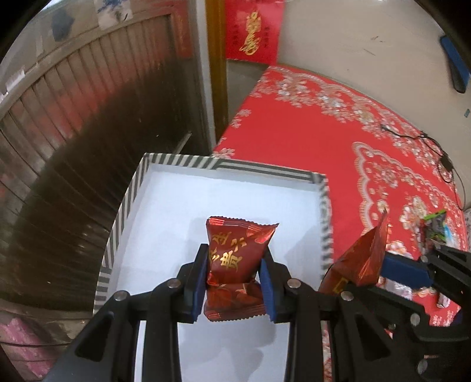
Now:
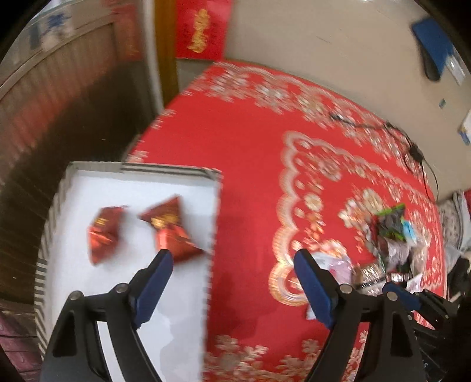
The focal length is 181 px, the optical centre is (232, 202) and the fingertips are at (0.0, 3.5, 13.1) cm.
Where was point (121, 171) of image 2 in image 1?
[215, 167]
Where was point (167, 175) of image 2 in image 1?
[265, 176]
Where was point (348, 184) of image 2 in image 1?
[403, 191]
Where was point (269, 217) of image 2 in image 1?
[355, 219]
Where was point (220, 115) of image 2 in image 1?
[295, 120]
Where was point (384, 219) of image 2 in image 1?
[430, 223]
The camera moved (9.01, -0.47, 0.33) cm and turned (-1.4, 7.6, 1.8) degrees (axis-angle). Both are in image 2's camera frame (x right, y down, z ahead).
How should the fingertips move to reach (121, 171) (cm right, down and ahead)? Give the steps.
In image 1: (215, 167)
Lens distortion: too large to triangulate
Depth: about 19.3 cm
Right of the camera: about -13.9 cm
Down from the camera: about -3.9 cm
From the fingertips = (right, down, depth) - fingertips = (-13.9, -3.9, 19.3) - (0.0, 3.5, 13.1) = (-13.9, -7.4, 6.2) cm
If I closed now, would that point be between the fingertips? no
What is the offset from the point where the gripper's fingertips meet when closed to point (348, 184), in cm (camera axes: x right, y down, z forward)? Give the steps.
In image 1: (403, 191)
Lens distortion: too large to triangulate
Depth: about 26.1 cm
Right of the camera: about 19.6 cm
Down from the camera: about -3.1 cm
From the fingertips = (right, down, depth) - fingertips = (19.6, -3.1, 26.1) - (0.0, 3.5, 13.1) = (19.6, -6.6, 13.0) cm
If I closed now, would that point be between the fingertips? no
